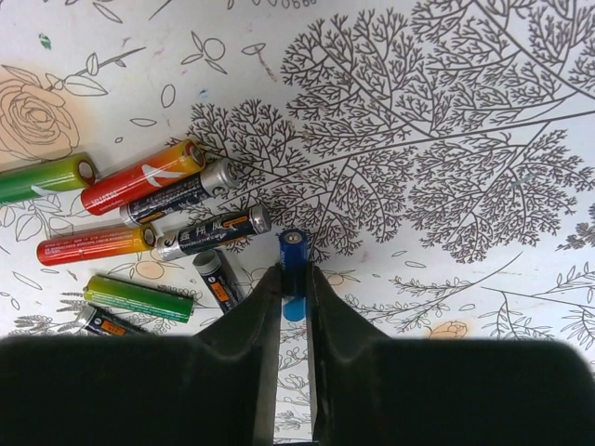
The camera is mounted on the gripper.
How far from the camera would you say the spot at pixel <185, 271> is?
=> approximately 150 millimeters
How far from the camera would you say the spot at pixel <266, 47> is?
=> approximately 99 millimeters
checking depth order, the spot at pixel <100, 15> or the spot at pixel <498, 326> nearer the camera?
=> the spot at pixel <100, 15>
Estimate, in the real 3D scene, the distance from the spot at pixel <266, 47> to the spot at pixel <498, 326>.
=> approximately 160 millimeters
